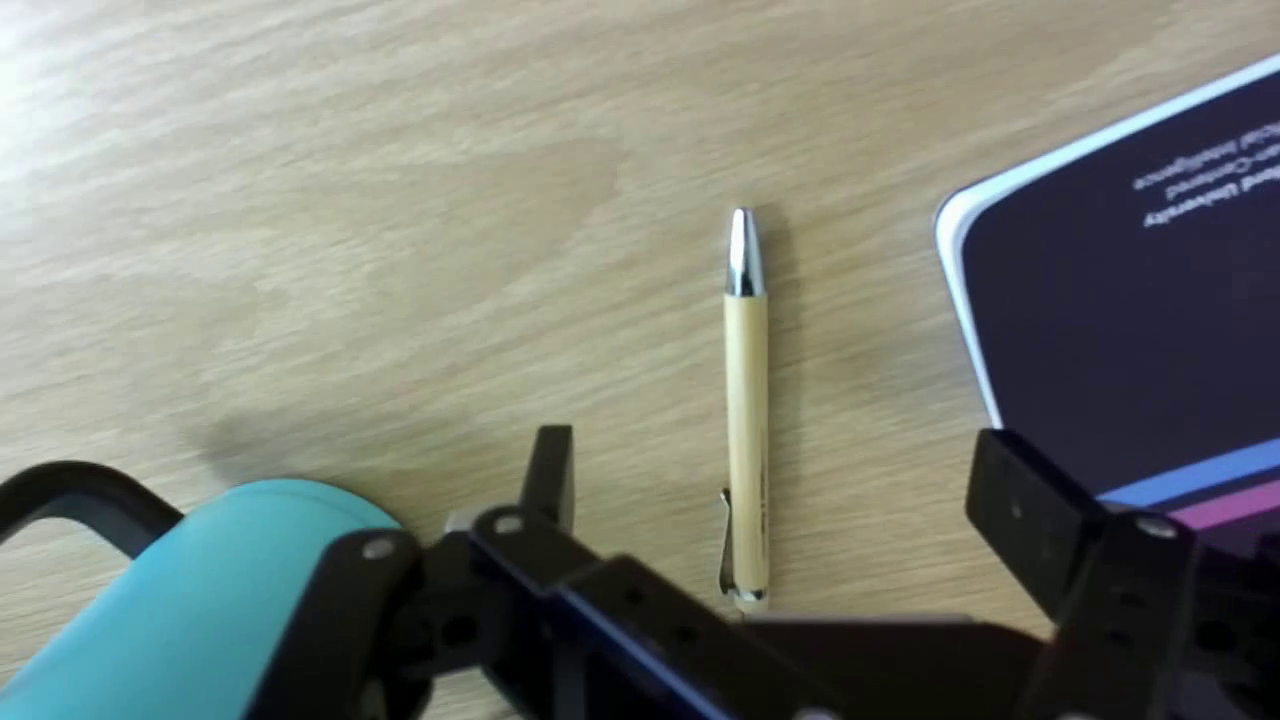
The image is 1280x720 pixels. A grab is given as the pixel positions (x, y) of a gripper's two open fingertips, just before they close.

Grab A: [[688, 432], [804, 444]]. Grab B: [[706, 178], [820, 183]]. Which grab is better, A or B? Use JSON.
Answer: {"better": "A", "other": "slips"}

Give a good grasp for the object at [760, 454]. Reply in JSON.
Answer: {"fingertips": [[683, 423], [809, 426]]}

